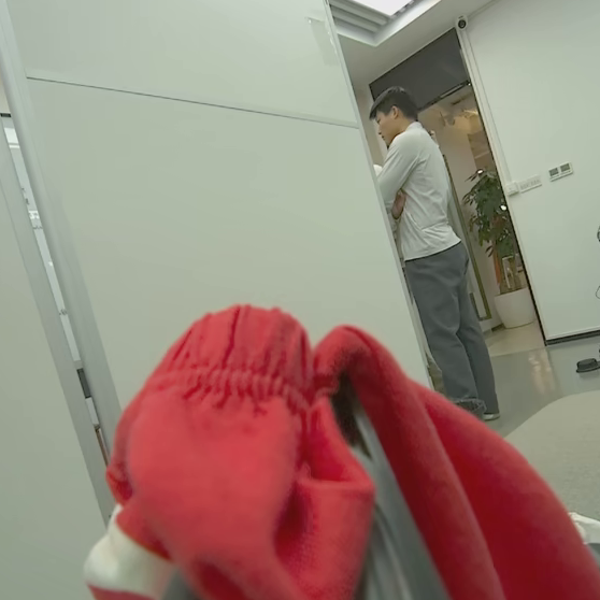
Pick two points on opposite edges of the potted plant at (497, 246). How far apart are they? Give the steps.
Actual size ≈ 134.9 cm
Opposite edges: (475, 173), (522, 324)
Size in pixels = √((522 − 475)² + (324 − 173)²) = 158 px
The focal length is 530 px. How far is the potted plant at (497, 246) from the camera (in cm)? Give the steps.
Depth = focal length × actual size ÷ size in pixels = 530 × 134.9 ÷ 158 = 452.5 cm
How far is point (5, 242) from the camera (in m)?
0.790
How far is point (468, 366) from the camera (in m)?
2.389
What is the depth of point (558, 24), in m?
3.291
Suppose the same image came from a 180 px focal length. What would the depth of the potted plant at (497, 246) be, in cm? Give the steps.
Depth = focal length × actual size ÷ size in pixels = 180 × 134.9 ÷ 158 = 153.7 cm
